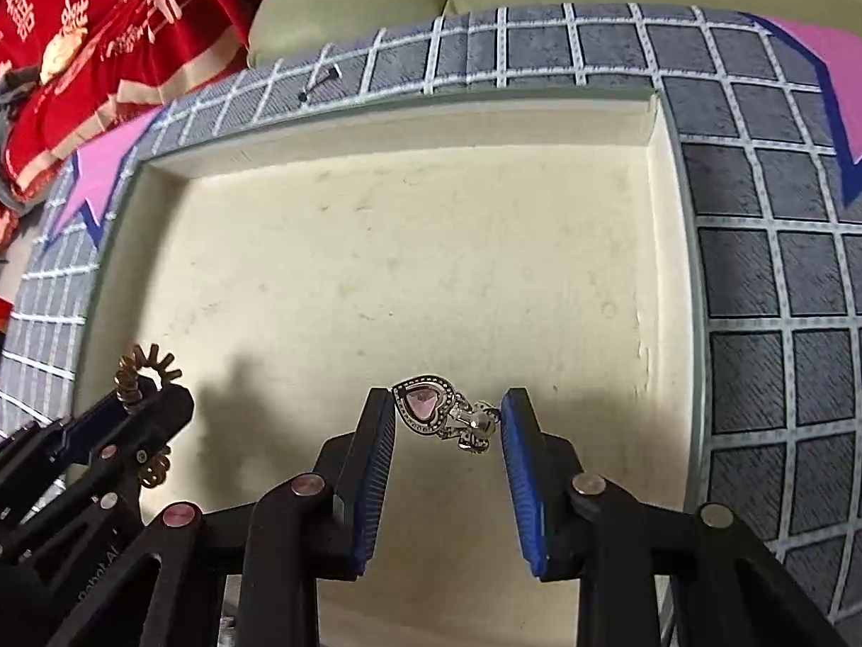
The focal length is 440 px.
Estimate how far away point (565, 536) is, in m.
0.067
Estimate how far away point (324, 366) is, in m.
0.169
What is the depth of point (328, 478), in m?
0.081
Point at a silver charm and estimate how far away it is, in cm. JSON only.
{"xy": [431, 406], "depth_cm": 12.4}
